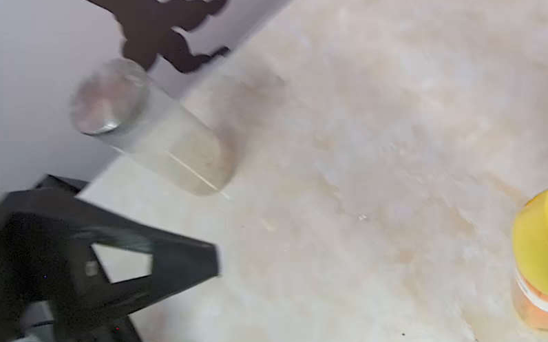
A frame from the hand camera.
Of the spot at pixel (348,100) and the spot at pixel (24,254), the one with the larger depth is the spot at pixel (348,100).
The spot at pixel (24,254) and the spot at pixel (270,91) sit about 37.6 centimeters from each other.
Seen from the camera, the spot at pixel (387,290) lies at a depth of 42.3 centimeters.
